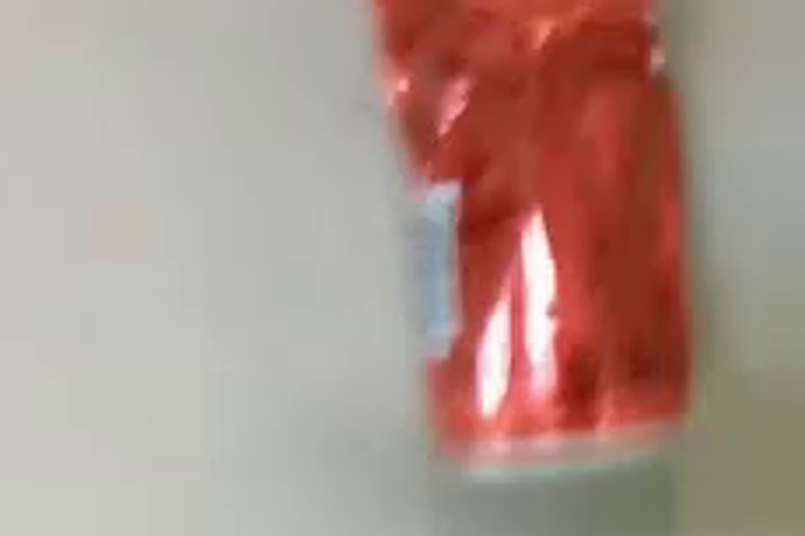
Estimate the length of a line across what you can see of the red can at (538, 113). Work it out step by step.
Actual size ≈ 5.3 cm
Endpoints: (396, 131), (674, 96)
Apparent size = √((674 - 396)² + (131 - 96)²) = 280 px
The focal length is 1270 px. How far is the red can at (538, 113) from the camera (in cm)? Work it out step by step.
Depth = focal length × actual size / apparent size = 1270 × 5.3 / 280 = 24.0 cm
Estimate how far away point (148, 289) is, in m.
0.277
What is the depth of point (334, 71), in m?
0.271
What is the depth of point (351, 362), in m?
0.275
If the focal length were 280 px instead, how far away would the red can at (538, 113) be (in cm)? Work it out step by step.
Depth = focal length × actual size / apparent size = 280 × 5.3 / 280 = 5.3 cm
